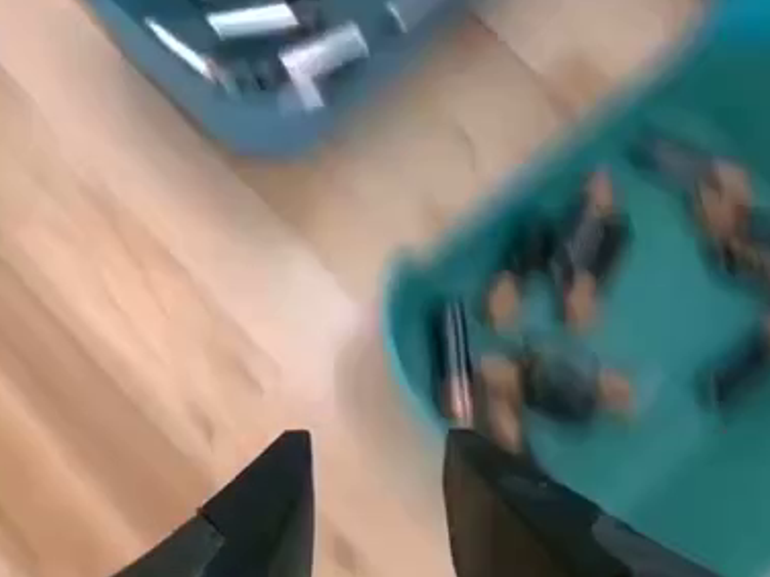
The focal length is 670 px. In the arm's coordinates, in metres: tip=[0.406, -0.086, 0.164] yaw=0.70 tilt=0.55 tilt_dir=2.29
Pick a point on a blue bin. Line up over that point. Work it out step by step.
Blue bin: pixel (732, 483)
Spot straight below the gripper: (338, 476)
Error right in the picture ≈ 0.144 m
Error up in the picture ≈ -0.003 m
Picture right, in the arm's axes = (cos(yaw), sin(yaw)) = (cos(0.70), sin(0.70)) = (0.765, 0.644)
Picture up, in the arm's axes = (-sin(yaw), cos(yaw)) = (-0.644, 0.765)
Move = error right * picture right + error up * picture up = 0.144 * (0.765, 0.644) + (-0.003) * (-0.644, 0.765) = (0.112, 0.090) m
Goal = tip + move = (0.406, -0.086) + (0.112, 0.090) = (0.518, 0.004) m
Distance to move = sqrt(0.112^2 + 0.090^2) = 0.144 m
Already lined up (within 0.02 m)? 0.144 >= 0.02, so no
